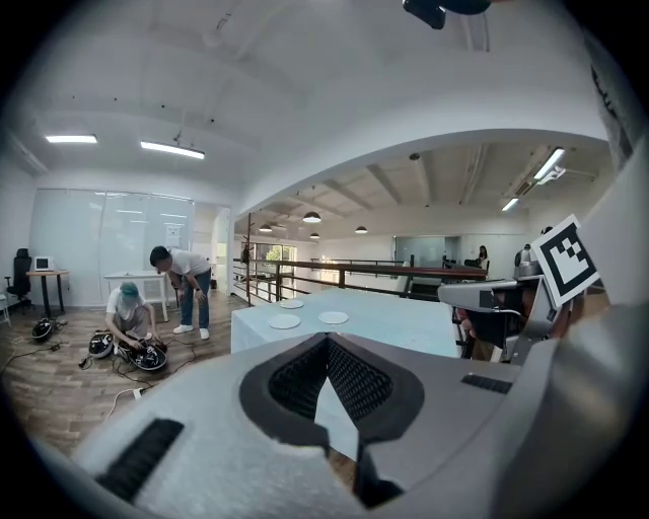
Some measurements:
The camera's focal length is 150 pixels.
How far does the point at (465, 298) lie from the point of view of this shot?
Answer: That's 5.5 in.
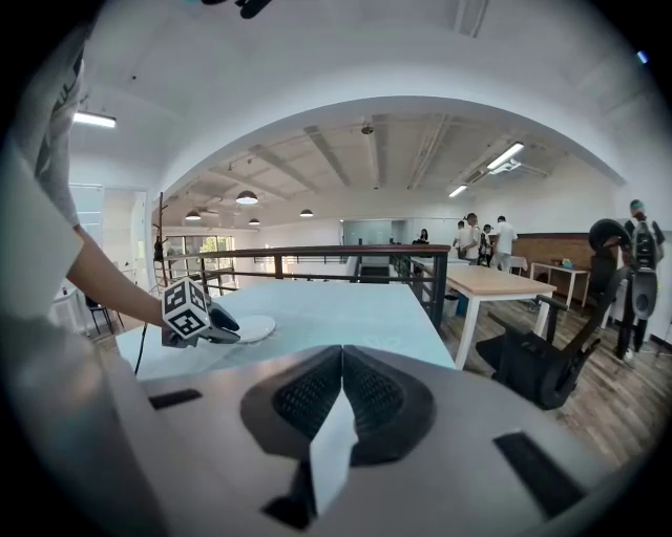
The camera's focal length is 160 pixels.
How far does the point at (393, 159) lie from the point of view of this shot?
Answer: That's 163.3 in.
